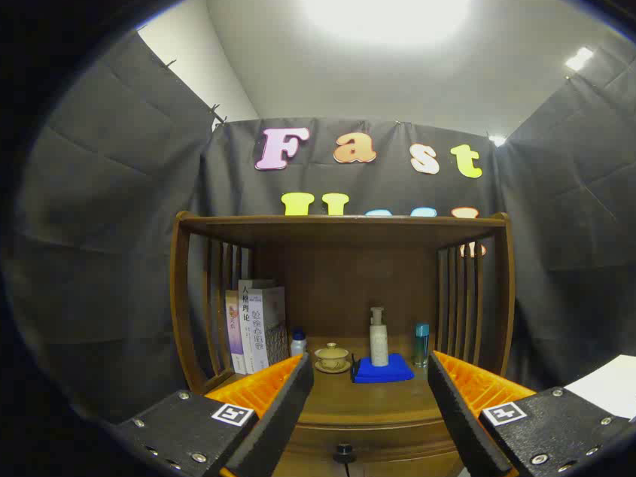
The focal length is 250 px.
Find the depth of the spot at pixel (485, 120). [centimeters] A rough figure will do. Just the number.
211
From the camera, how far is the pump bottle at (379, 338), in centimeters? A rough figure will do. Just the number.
54
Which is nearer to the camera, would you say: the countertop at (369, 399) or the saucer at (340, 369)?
countertop
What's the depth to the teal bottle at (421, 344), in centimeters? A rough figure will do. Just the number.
51
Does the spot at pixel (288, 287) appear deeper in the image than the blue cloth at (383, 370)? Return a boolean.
True
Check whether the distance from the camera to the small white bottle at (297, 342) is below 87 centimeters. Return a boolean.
True
